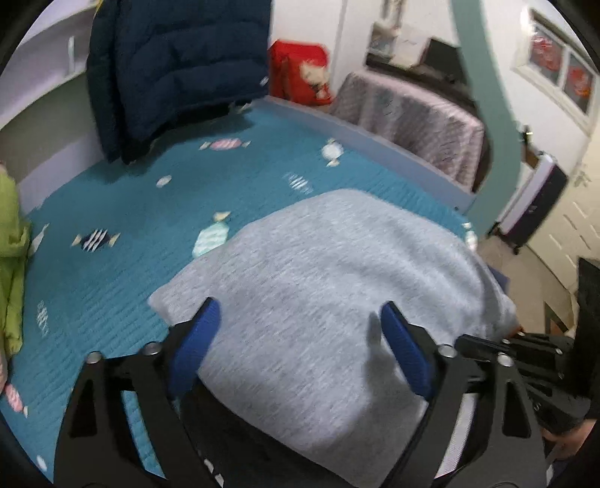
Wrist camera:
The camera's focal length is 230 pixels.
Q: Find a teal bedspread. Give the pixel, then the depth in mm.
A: (131, 210), 481 mm
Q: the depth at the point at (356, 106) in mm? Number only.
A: 687
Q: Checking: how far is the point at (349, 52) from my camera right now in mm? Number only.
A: 1201
